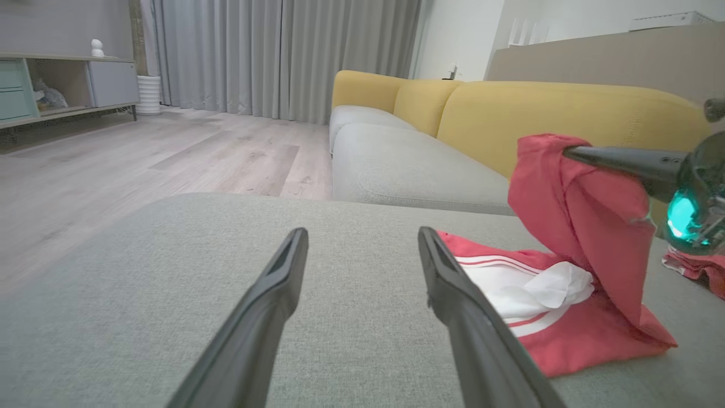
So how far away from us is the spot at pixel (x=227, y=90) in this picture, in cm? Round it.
335
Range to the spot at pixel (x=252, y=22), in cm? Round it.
307
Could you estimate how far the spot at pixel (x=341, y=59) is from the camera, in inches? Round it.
132
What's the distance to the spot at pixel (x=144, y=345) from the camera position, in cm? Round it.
19
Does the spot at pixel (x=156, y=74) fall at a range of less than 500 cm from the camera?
yes
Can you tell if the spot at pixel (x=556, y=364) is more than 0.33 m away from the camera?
no
